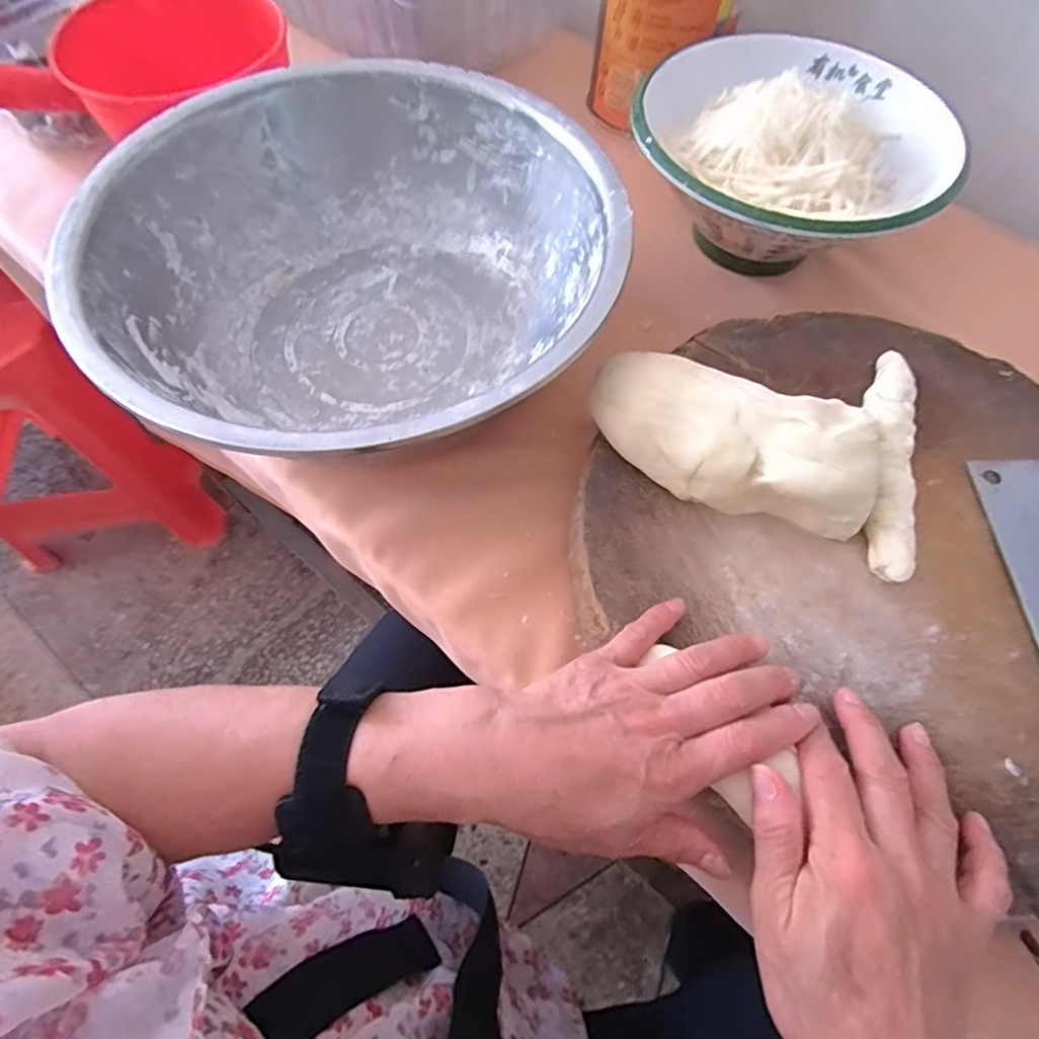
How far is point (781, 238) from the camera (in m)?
0.406
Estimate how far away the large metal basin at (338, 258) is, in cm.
40.1
